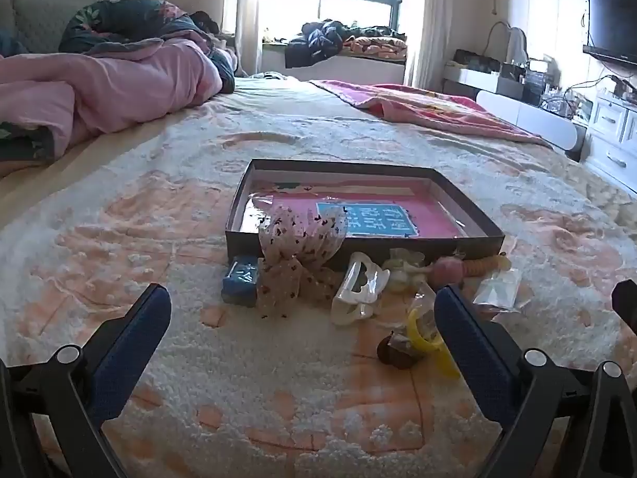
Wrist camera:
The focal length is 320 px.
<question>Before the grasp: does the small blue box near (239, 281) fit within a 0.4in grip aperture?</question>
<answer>No</answer>
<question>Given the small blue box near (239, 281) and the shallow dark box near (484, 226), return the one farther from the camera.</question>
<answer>shallow dark box</answer>
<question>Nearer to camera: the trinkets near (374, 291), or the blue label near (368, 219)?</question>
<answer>trinkets</answer>
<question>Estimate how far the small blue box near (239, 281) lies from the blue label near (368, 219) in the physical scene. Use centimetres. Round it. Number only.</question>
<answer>21</answer>
